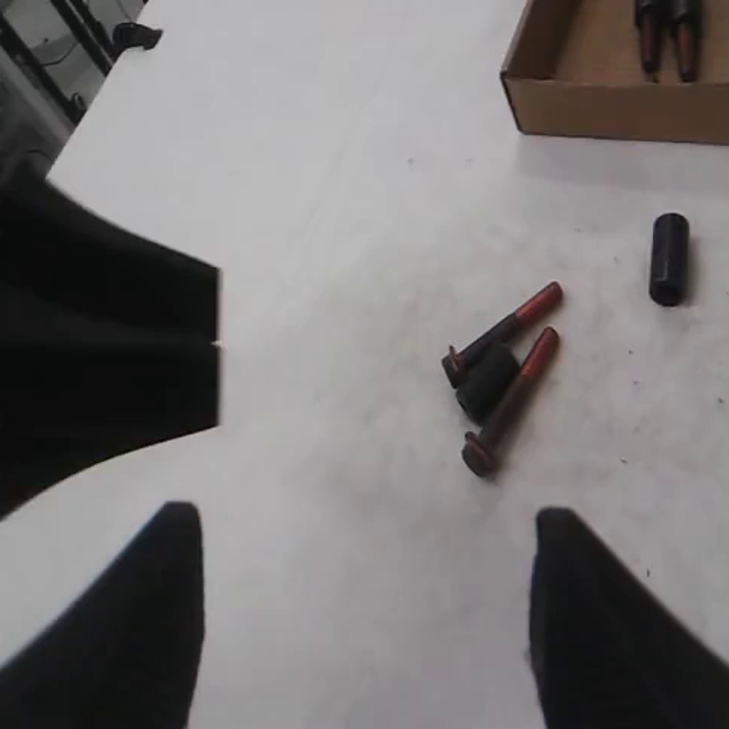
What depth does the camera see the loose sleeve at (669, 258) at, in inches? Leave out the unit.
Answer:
13.3
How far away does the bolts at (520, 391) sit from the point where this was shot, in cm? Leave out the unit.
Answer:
34.5
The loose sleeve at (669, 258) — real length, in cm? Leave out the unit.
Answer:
4.3
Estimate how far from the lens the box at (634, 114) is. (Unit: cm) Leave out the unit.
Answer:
38.1
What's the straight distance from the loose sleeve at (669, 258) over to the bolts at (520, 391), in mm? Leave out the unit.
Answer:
89
